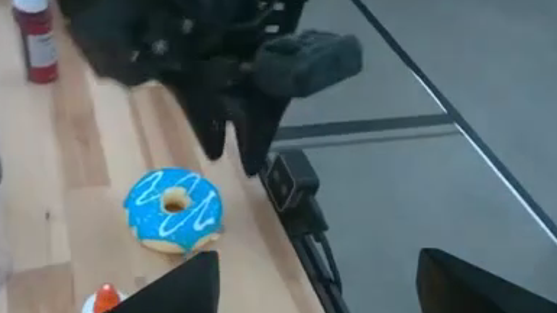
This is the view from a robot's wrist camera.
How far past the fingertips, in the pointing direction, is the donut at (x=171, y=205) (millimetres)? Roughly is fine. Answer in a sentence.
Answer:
The gripper's remaining advance to be level with the donut at (x=171, y=205) is 285 millimeters.
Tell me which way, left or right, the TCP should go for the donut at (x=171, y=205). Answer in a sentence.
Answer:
Horizontally, the donut at (x=171, y=205) is offset from the gripper to the left.
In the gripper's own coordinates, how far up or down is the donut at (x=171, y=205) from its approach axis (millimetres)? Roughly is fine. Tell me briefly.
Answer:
The gripper should go 98 millimeters down.
